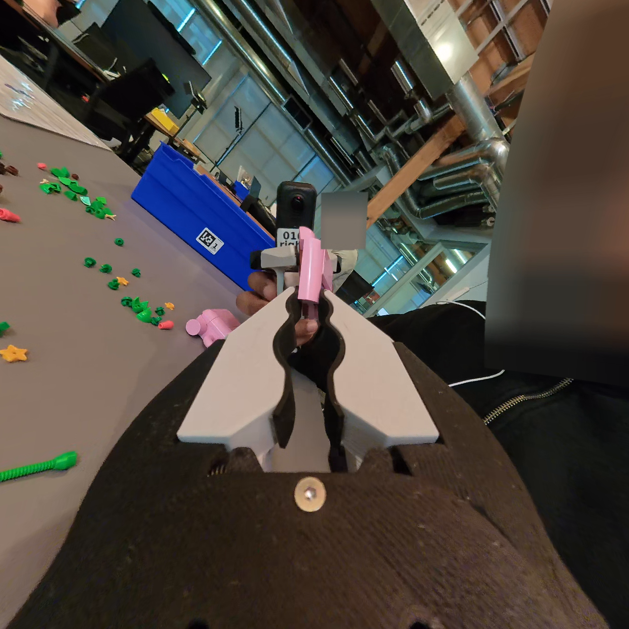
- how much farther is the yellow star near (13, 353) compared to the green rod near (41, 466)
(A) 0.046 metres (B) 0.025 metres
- B
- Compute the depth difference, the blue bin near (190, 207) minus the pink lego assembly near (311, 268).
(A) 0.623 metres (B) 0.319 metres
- B
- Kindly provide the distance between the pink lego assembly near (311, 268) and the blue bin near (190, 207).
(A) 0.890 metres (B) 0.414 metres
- B
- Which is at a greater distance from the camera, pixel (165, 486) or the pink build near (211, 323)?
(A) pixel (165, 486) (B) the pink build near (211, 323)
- B
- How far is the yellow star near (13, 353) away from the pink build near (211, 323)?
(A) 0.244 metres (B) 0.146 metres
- B
